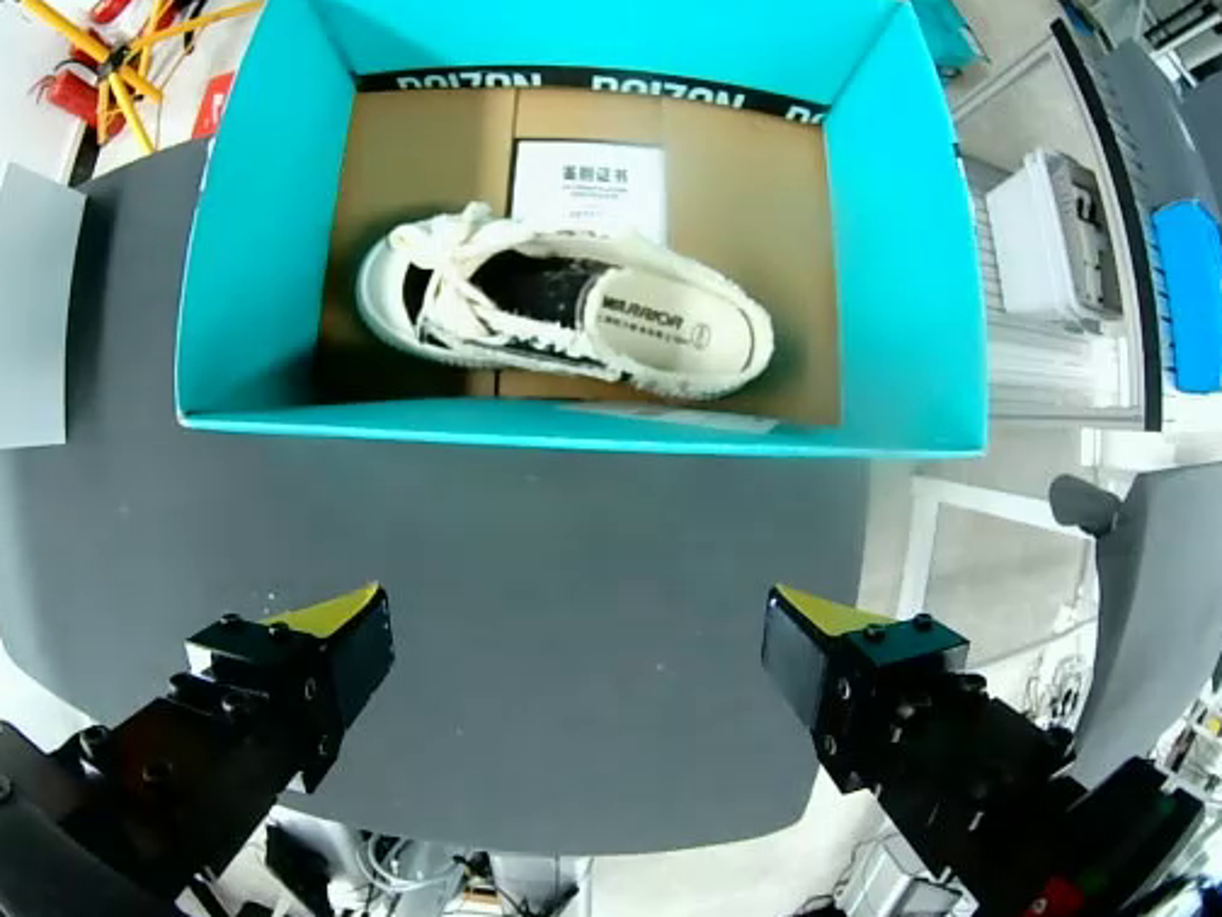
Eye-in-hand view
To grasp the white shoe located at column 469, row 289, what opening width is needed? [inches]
For the white shoe located at column 469, row 289, the width is 3 in.
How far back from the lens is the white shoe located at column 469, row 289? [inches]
Measured from the camera, the white shoe located at column 469, row 289 is 10 in away.
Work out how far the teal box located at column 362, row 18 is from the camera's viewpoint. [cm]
The teal box located at column 362, row 18 has a depth from the camera of 25 cm.
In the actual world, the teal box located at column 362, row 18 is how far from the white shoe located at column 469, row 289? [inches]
The vector from the teal box located at column 362, row 18 to the white shoe located at column 469, row 289 has a length of 9 in.
